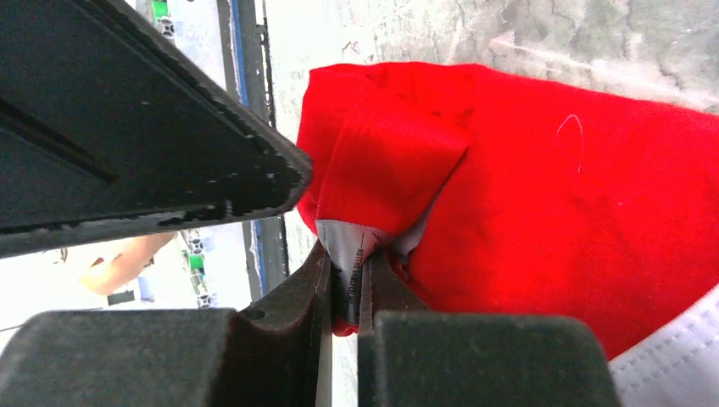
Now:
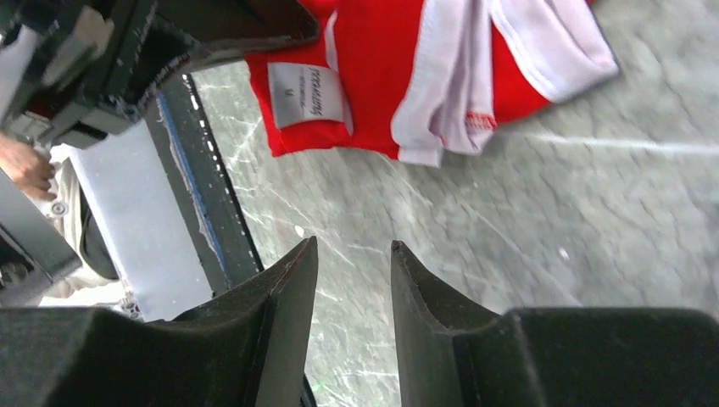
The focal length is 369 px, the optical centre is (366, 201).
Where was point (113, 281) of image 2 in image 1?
hidden
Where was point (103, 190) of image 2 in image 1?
hidden
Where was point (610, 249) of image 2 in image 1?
out of view
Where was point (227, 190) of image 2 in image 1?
[281, 235]
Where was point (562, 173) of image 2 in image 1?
out of view
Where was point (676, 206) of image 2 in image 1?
out of view
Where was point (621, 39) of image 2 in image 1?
out of view
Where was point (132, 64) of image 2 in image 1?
moved
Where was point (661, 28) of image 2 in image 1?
out of view
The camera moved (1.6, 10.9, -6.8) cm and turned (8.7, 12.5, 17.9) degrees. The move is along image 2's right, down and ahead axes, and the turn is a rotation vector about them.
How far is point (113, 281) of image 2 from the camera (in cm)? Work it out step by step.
In image 1: hidden, so can't triangulate
Estimated depth ≈ 91.3 cm
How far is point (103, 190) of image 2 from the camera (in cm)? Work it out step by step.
In image 1: hidden, so can't triangulate
Estimated depth ≈ 61.9 cm
